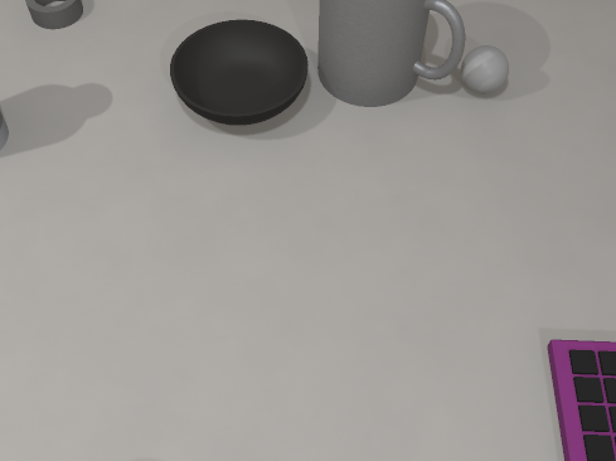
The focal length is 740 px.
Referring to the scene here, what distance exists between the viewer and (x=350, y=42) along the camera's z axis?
57.4 cm

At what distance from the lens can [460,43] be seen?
1.860ft

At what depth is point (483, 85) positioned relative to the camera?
0.611 meters

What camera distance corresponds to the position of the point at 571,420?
45.5 cm

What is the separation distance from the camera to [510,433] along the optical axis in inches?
18.28
